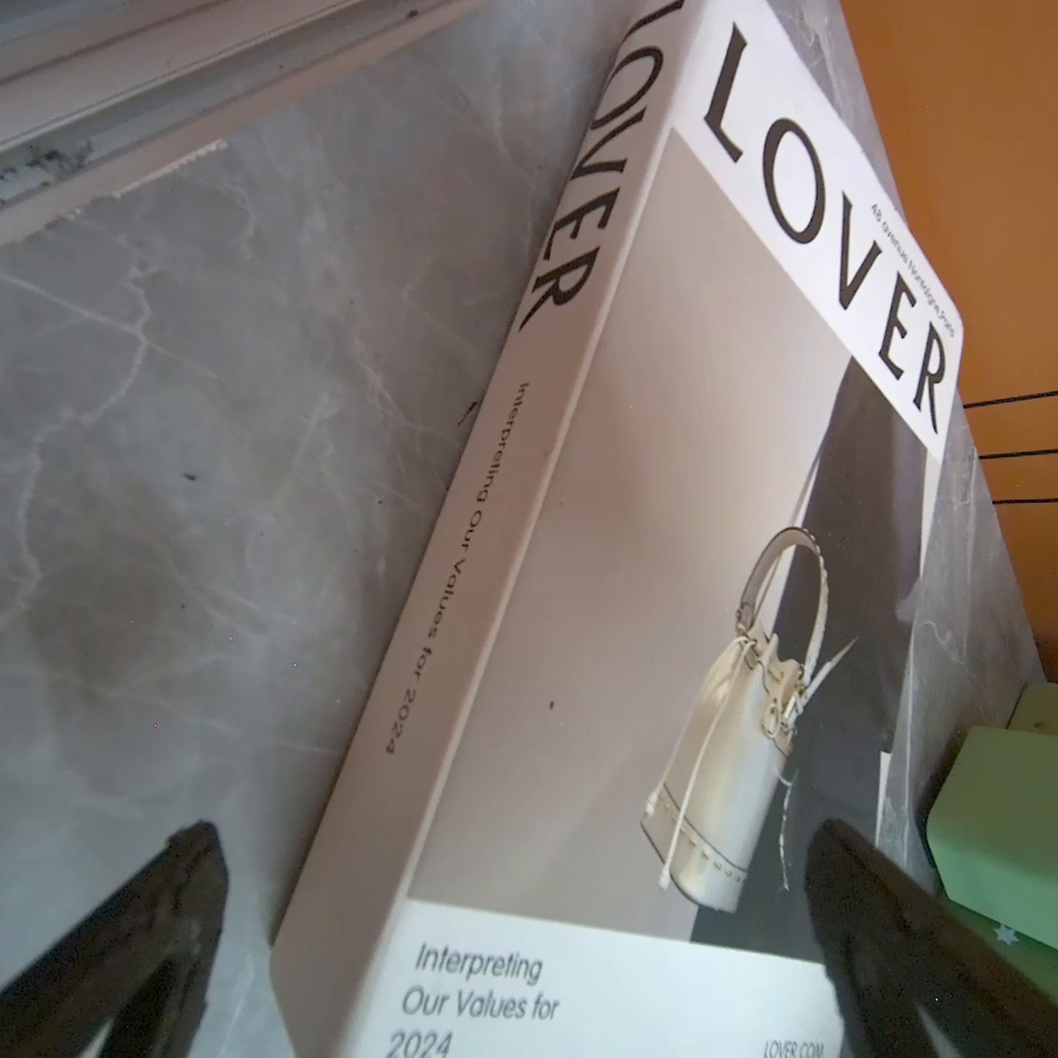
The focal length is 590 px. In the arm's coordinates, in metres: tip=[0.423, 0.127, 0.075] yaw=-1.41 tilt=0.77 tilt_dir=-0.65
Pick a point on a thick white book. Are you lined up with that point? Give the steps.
Thick white book: at (631, 711)
Going straight down, the gripper lands at: (451, 816)
Offset right in the image ≈ 0.046 m
Offset up in the image ≈ 0.011 m
Image right, in the arm's axes = (cos(yaw), sin(yaw)) = (cos(-1.41), sin(-1.41)) = (0.160, -0.987)
Image up, in the arm's axes = (-sin(yaw), cos(yaw)) = (0.987, 0.160)
Move = offset right * image right + offset up * image up = 0.046 * (0.160, -0.987) + 0.011 * (0.987, 0.160) = (0.018, -0.044) m
New position = tip + move = (0.423, 0.127) + (0.018, -0.044) = (0.441, 0.083) m
Length of the move = sqrt(0.018^2 + (-0.044)^2) = 0.048 m
Lined up (within 0.02 m)? 0.048 >= 0.02, so no
